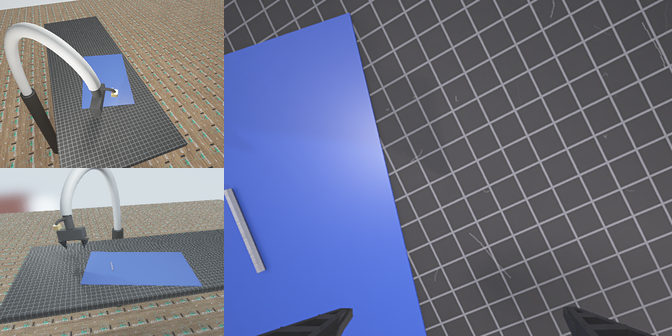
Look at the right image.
Operator: For the driver bit, what's the left/right correction for the gripper? No need to be exact.
Robot: Left 19 cm
Operator: tcp to the driver bit along the approach axis, how far
No need to be exact.
Robot: 11 cm
